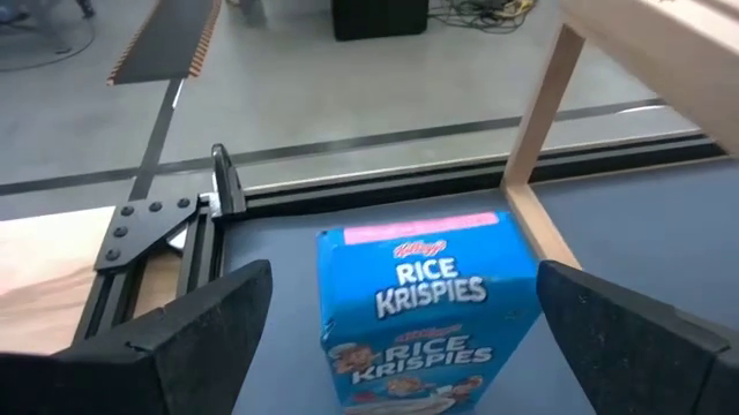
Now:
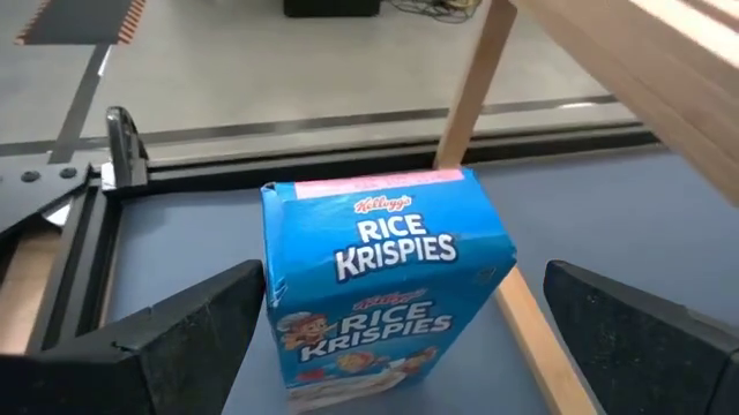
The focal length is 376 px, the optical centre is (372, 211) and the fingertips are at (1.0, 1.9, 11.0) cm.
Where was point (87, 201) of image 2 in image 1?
[199, 226]
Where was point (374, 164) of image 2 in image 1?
[439, 186]
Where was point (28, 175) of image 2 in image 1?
[154, 206]
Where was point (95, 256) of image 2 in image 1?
[209, 274]
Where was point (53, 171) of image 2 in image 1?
[172, 201]
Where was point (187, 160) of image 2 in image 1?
[276, 188]
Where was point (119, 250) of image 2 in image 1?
[224, 268]
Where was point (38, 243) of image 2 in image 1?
[162, 263]
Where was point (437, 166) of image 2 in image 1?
[504, 186]
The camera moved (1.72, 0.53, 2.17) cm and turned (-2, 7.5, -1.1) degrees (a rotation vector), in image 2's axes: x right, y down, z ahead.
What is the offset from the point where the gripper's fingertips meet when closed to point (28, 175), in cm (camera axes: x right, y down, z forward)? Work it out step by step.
In image 1: (154, 206)
Lens distortion: small
Without the rotation = (154, 206) rotated by (2, -7.5, 1.1) degrees = (82, 187)
Disparity in x = 82 - 28 = 54 px
Pixels from centre = 82 - 372 = -290 px
Depth = (focal length · move right - pixels from centre · move ahead) / disparity = (376 · 1.72 - (-290) · 2.17) / 54 = (646.72 - (-629.3)) / 54 = 1276.02 / 54 = 23.6 cm
Right of the camera ≈ -21.9 cm
Down from the camera ≈ -2.3 cm
Offset = (right, down, depth) - fingertips = (-21.9, -2.3, 23.6) - (1.0, 1.9, 11.0) = (-22.9, -4.2, 12.6) cm
Between the fingers? no
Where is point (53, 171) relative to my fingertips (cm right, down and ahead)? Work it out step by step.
In image 1: (172, 201)
Lens distortion: small
Without the rotation = (172, 201) rotated by (2, -7.5, 1.1) degrees = (104, 182)
Disparity in x = 104 - 53 = 51 px
Pixels from centre = 104 - 372 = -268 px
Depth = (focal length · move right - pixels from centre · move ahead) / disparity = (376 · 1.72 - (-268) · 2.17) / 51 = (646.72 - (-581.56)) / 51 = 1228.28 / 51 = 24.1 cm
Right of the camera ≈ -20.8 cm
Down from the camera ≈ -2.6 cm
Offset = (right, down, depth) - fingertips = (-20.8, -2.6, 24.1) - (1.0, 1.9, 11.0) = (-21.8, -4.5, 13.1) cm
Between the fingers? no
